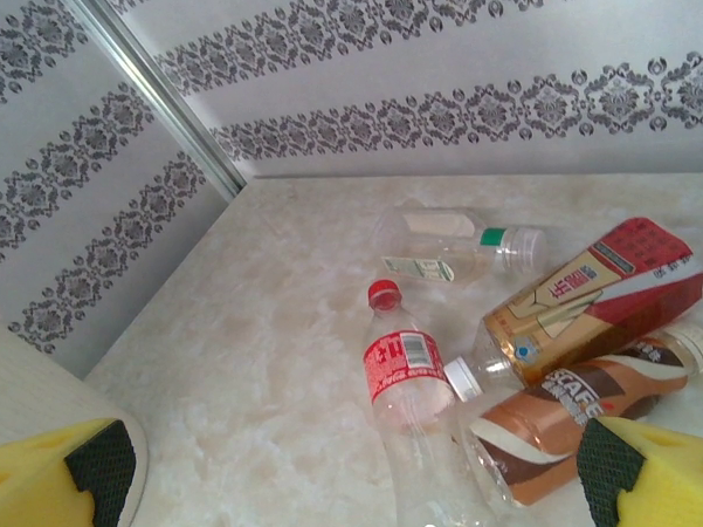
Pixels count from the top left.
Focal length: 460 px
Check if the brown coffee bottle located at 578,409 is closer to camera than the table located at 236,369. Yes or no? yes
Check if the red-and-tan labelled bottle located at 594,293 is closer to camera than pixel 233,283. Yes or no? yes
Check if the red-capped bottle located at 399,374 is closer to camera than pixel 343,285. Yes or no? yes
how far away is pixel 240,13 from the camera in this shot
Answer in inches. 21.6 in
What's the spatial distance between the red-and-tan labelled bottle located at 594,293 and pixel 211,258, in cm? 54.9 cm
